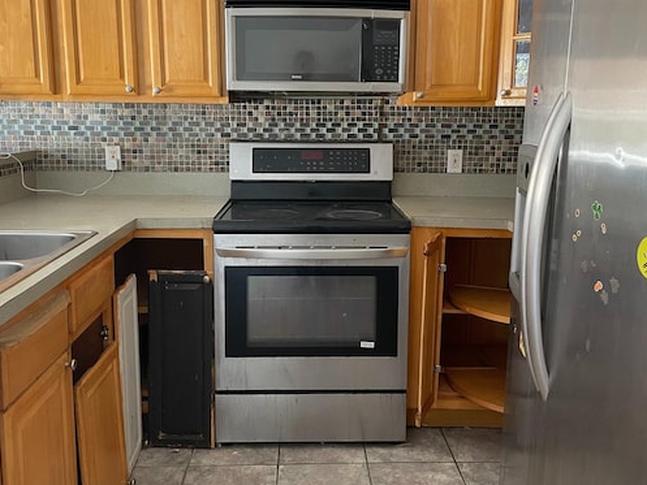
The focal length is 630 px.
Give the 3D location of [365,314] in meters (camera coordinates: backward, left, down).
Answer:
(-2.36, -0.16, 0.27)

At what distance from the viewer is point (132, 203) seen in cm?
262

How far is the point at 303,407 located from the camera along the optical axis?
242 centimetres

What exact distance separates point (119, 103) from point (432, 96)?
1.37 meters

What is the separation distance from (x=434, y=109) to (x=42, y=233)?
1721 millimetres

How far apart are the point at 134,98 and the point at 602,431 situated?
6.73 feet

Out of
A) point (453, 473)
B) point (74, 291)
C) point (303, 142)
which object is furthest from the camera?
point (303, 142)

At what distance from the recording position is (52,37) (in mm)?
2418

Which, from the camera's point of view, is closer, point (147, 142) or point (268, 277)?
point (268, 277)

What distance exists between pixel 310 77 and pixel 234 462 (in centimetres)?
148

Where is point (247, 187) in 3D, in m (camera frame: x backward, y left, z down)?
(-2.76, 0.33, -0.24)

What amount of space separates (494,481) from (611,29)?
1683 mm

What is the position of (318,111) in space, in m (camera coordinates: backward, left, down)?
(-2.80, 0.02, -0.59)

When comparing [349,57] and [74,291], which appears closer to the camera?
[74,291]

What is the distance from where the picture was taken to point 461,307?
98.3 inches

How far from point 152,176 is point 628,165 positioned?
7.21 ft

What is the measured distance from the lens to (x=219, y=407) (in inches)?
94.7

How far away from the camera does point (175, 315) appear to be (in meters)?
2.32

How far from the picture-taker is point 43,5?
2372mm

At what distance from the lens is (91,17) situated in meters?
2.40

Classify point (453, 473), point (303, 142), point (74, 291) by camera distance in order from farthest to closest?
point (303, 142) → point (453, 473) → point (74, 291)

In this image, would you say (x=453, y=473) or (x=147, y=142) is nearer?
(x=453, y=473)

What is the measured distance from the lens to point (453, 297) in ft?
8.48
